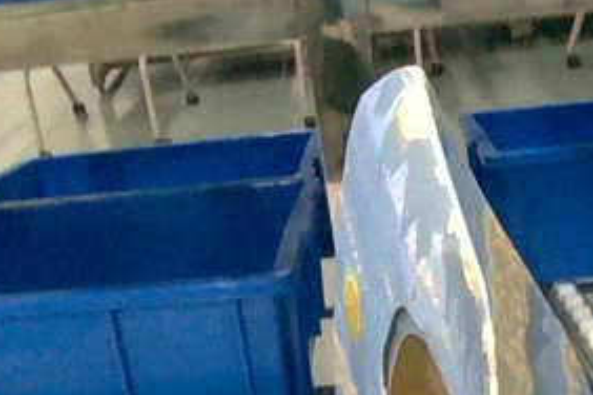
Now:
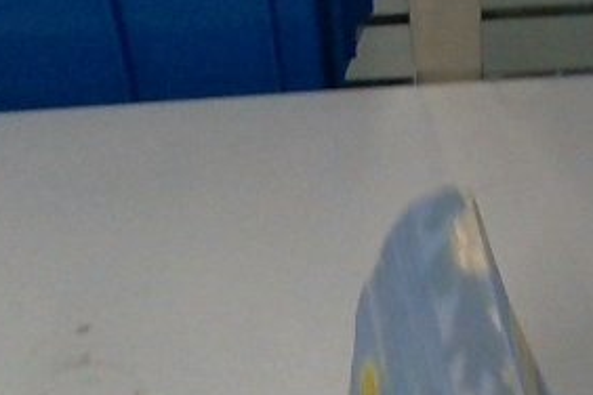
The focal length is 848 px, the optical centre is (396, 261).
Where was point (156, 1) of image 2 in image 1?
[162, 382]
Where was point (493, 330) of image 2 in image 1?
moved
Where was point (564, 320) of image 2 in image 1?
out of view
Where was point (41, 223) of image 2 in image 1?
out of view
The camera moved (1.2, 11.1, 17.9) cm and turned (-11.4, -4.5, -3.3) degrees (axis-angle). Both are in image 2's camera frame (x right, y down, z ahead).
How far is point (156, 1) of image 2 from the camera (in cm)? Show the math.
Match in image 1: (162, 382)
Lens distortion: small
Without the rotation = (162, 382) rotated by (11.4, 4.5, 3.3) degrees = (232, 200)
Shift in y = 200 - 1 = 199 px
Pixels from centre = 200 - 261 = -61 px
Depth = (focal length * move down - pixels from centre * move ahead) / shift = (848 * 11.1 - (-61) * 17.9) / 199 = (9412.8 - (-1091.9)) / 199 = 10504.7 / 199 = 52.8 cm
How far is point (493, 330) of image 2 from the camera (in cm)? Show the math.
Match in image 1: it moved, so can't triangulate
Estimated depth ≈ 11.6 cm
